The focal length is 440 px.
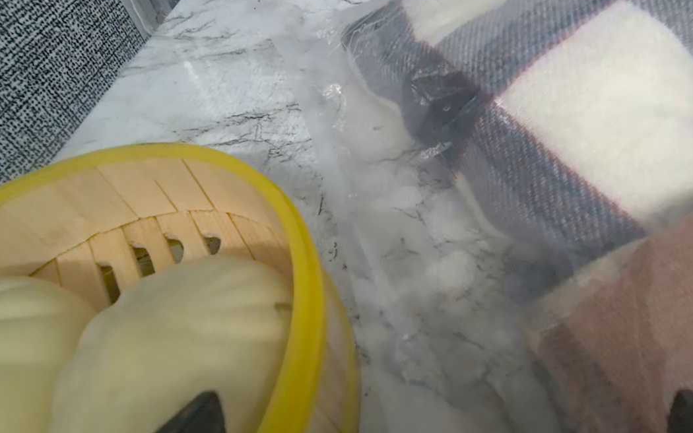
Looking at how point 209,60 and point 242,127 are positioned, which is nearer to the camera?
point 242,127

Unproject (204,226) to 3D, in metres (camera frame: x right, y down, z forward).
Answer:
(-0.052, 0.002, 0.187)

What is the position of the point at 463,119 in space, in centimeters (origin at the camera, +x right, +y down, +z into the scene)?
(5.0, -3.8, 17.7)

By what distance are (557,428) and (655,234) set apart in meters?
0.078

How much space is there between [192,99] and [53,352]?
0.210 m

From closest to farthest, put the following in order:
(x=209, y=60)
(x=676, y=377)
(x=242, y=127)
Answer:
(x=676, y=377)
(x=242, y=127)
(x=209, y=60)

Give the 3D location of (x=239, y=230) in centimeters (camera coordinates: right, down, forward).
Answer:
(-3.7, 0.4, 17.8)

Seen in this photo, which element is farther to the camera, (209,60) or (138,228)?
(209,60)

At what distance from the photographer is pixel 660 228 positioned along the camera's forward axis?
0.426 feet

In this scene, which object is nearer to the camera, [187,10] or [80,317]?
[80,317]

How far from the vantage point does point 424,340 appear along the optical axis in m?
0.187

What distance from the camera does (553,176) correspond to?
14.9 centimetres

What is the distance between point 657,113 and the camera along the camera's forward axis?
136mm

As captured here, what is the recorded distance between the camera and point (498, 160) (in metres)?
0.166

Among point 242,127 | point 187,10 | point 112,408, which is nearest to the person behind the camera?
point 112,408

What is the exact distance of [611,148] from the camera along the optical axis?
13.9cm

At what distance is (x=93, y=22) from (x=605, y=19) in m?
0.400

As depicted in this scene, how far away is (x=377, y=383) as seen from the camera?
0.600 feet

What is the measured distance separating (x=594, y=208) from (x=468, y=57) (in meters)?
0.079

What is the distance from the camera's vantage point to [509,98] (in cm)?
15.9

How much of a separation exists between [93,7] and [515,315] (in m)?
0.402

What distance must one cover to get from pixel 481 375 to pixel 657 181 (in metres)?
0.095

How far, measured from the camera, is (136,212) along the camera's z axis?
0.193 metres
